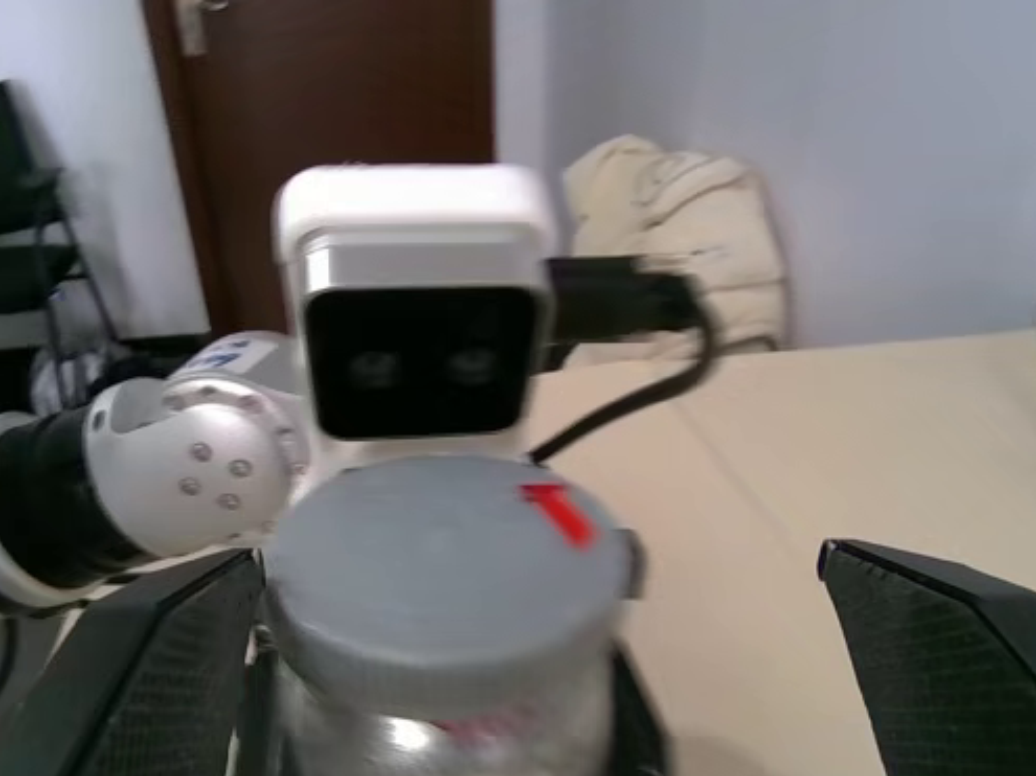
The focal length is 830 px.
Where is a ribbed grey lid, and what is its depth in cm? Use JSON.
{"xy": [434, 595], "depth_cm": 8.9}
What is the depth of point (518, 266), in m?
0.133
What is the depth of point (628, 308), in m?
0.155
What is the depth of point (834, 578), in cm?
10.0
